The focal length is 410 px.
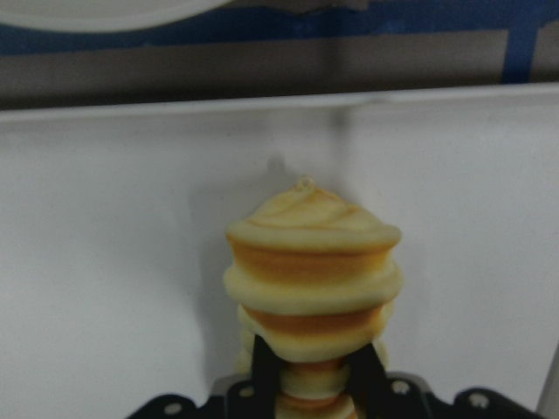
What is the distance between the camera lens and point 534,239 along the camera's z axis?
0.164 meters

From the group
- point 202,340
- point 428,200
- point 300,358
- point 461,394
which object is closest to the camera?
point 461,394

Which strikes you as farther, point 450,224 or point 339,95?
point 450,224

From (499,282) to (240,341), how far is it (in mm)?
115

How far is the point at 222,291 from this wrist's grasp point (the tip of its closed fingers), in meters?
0.045

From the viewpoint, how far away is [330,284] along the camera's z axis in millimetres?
130

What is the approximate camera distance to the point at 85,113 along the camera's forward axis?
133 mm

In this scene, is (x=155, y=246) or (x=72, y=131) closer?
(x=72, y=131)

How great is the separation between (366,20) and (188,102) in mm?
63

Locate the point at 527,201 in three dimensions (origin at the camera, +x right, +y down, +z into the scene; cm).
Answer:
(9.5, -0.3, 15.7)

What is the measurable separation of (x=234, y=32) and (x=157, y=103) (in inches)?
1.36

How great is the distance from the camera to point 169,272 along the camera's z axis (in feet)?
0.543

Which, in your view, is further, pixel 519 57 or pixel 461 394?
pixel 519 57

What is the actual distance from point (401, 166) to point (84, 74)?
0.371ft

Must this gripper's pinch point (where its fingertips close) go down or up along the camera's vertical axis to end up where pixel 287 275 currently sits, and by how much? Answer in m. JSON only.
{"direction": "up", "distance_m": 0.037}

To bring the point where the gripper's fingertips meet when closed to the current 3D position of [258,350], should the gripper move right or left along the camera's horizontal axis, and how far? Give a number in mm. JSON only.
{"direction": "left", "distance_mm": 20}

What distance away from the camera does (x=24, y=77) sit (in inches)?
5.20

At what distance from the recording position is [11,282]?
0.165m

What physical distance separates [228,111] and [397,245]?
0.085 metres

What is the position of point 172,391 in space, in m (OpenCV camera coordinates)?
(-0.052, 0.087, 0.194)

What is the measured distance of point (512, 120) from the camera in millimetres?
143

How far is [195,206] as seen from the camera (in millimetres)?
153

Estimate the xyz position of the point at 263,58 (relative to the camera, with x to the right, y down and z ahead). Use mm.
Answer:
(-6, -49, 132)

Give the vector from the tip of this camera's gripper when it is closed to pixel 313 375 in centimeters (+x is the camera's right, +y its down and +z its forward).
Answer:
(-0.1, -0.2, -2.4)

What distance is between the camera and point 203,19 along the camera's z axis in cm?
12.6

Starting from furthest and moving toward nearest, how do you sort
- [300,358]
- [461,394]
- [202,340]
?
[202,340], [300,358], [461,394]

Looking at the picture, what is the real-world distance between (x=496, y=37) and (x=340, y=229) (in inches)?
3.18
